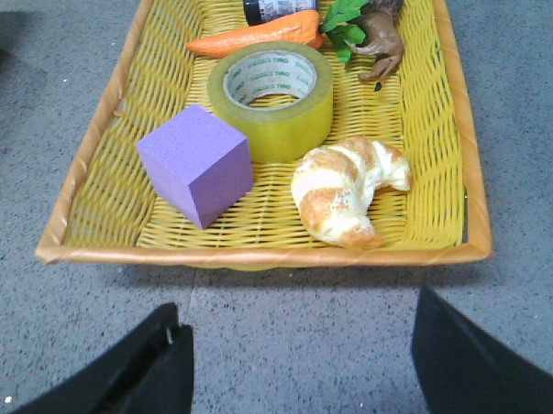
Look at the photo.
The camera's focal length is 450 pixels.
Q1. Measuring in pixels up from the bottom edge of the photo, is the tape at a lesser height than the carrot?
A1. yes

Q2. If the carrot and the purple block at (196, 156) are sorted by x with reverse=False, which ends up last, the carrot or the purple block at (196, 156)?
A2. the carrot

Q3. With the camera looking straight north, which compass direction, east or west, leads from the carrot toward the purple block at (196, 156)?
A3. west

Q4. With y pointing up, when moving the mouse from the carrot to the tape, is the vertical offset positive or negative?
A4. negative

